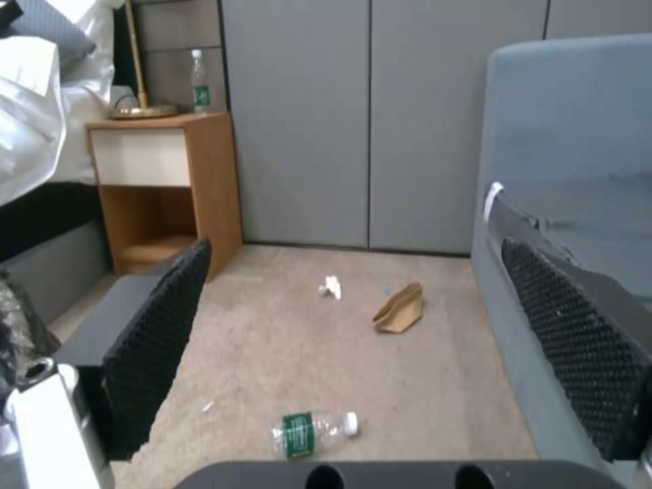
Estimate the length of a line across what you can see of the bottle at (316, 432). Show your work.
Actual size ≈ 17.9 cm
Edge pixels: (272, 438), (357, 427)
Size in the image = √((357 - 272)² + (438 - 427)²) = 86 px
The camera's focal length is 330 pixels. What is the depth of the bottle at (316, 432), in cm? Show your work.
Depth = focal length · actual size / size in the image = 330 · 17.9 / 86 = 68.7 cm
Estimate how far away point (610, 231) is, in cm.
57.6
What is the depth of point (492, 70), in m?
1.053
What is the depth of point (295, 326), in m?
1.021
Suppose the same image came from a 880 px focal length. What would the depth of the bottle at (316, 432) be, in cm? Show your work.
Depth = focal length · actual size / size in the image = 880 · 17.9 / 86 = 183.2 cm
